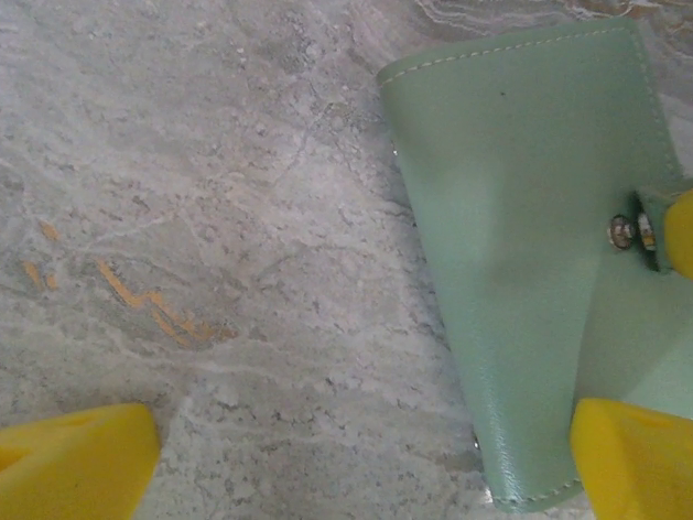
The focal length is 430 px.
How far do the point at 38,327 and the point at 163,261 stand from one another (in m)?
0.029

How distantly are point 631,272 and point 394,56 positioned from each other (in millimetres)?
78

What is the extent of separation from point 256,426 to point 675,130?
0.476 feet

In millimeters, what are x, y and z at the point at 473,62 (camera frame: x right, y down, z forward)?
(28, -44, 95)

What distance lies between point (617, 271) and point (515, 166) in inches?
1.34

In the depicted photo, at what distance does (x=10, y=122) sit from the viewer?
0.094 meters

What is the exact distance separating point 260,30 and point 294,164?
0.113 feet

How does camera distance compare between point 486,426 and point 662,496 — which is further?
point 486,426

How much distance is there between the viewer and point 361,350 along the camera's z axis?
10.4cm

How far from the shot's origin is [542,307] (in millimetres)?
93

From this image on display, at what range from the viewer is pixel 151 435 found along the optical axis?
0.096m

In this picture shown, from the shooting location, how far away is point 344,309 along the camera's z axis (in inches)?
4.10

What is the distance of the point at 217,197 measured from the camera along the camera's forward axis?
101mm

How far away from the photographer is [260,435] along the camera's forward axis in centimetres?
9.8

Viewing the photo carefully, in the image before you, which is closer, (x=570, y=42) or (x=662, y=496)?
(x=662, y=496)

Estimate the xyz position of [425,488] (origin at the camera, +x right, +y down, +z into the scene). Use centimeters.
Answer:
(1.9, 5.6, 10.4)

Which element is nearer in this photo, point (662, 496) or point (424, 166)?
point (662, 496)

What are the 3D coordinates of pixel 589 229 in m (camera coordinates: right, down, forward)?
(0.055, -0.007, 0.096)

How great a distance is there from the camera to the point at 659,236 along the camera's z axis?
0.095m

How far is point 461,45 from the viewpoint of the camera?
95 mm

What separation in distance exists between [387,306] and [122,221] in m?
0.064
